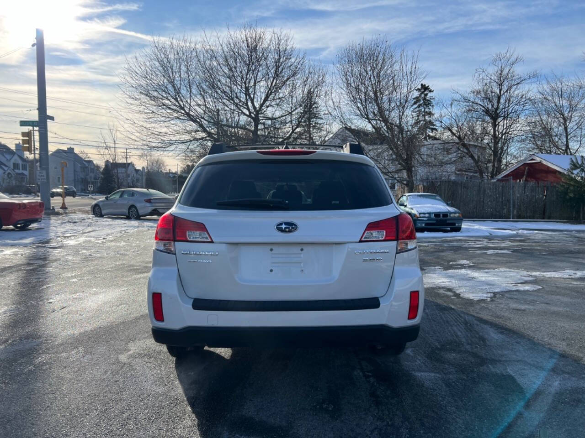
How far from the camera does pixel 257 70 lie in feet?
79.2

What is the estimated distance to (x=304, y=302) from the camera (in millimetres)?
2986

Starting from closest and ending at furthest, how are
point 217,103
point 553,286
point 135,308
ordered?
1. point 135,308
2. point 553,286
3. point 217,103

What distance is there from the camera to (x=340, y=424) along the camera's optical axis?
282 cm

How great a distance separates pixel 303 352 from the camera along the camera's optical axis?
4066mm

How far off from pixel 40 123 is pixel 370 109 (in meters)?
16.8

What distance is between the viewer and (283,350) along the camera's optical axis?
162 inches

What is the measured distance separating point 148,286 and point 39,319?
107 inches

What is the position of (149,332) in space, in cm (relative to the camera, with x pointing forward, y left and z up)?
(458, 147, -117)

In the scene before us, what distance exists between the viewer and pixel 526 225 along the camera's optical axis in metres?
20.6

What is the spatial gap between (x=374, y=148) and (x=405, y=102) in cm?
306

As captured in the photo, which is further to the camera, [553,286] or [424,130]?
[424,130]

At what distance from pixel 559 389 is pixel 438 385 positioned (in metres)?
0.88

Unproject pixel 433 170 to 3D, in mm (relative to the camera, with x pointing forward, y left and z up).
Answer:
(29578, -9375, 3226)

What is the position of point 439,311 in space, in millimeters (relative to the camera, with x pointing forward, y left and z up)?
(5371, -1768, -1119)

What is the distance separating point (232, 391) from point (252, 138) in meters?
22.7

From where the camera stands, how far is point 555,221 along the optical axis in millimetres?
23438

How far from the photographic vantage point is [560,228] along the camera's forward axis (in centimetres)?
1919

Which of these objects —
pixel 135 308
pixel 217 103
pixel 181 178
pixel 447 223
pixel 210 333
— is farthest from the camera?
pixel 181 178

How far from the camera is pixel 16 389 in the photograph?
3338 millimetres

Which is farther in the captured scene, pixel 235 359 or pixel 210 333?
pixel 235 359

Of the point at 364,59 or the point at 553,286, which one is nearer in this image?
the point at 553,286

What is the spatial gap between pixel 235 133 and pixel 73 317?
2062 centimetres
